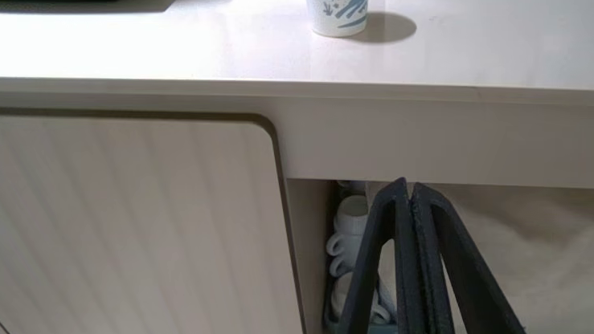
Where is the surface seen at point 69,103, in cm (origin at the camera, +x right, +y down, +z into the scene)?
(-19.3, -5.3, 48.9)

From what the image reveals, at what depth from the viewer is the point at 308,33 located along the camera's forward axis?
511 mm

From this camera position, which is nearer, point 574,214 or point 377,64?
point 377,64

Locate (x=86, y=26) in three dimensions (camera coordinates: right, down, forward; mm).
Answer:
(-204, -137, 564)

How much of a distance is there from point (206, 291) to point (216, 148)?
0.21 m

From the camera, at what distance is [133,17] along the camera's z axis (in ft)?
1.88

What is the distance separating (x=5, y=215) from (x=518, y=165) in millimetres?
518

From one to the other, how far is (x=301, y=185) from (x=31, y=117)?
0.848 ft

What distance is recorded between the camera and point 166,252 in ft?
1.90

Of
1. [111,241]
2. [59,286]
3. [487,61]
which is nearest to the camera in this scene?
[487,61]

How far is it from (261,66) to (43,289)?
1.338 feet

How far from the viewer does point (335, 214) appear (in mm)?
851

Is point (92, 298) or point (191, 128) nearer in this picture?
point (191, 128)

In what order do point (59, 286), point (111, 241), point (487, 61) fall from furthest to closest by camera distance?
point (59, 286), point (111, 241), point (487, 61)

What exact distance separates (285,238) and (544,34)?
12.45 inches

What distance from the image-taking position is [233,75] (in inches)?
17.86

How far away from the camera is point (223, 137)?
1.551ft

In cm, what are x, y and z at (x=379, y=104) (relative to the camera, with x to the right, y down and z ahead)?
(6.9, -5.2, 43.9)

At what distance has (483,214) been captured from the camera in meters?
0.71

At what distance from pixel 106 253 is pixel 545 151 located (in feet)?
1.52

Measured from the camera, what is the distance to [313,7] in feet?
1.63

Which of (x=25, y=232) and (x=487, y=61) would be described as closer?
(x=487, y=61)

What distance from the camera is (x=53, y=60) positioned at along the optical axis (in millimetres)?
501
